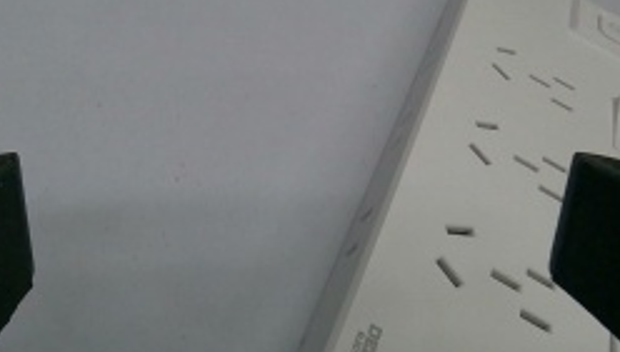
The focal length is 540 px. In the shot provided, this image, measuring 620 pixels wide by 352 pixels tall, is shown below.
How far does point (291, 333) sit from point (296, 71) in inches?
3.78

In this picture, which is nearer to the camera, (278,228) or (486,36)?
(278,228)

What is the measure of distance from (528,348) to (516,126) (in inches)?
2.90

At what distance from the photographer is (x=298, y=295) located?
147mm

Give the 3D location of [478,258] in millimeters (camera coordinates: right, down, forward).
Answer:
(42, 21, 141)

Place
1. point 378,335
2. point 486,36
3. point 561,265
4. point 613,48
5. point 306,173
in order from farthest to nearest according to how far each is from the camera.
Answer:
point 613,48, point 486,36, point 306,173, point 378,335, point 561,265

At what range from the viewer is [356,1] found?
0.764 feet

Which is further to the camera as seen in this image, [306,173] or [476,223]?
[306,173]

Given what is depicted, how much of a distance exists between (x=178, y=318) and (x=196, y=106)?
70mm

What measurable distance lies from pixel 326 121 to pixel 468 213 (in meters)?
0.060

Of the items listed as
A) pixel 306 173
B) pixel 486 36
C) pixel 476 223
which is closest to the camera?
pixel 476 223

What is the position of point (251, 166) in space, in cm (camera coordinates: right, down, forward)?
(-1.8, -0.3, 16.5)

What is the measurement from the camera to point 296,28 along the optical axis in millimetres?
209

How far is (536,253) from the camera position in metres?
0.149

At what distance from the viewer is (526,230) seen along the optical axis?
152 millimetres

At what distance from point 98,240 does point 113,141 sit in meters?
0.032

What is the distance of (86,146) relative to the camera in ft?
0.487

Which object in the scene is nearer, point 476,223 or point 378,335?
point 378,335

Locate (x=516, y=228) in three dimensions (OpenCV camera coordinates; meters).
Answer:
(0.055, 0.014, 0.151)

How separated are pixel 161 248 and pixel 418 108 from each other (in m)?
0.090

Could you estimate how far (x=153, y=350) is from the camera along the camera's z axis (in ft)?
0.410

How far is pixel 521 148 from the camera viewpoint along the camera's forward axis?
17.2 cm

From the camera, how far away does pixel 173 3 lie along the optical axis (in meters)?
0.193
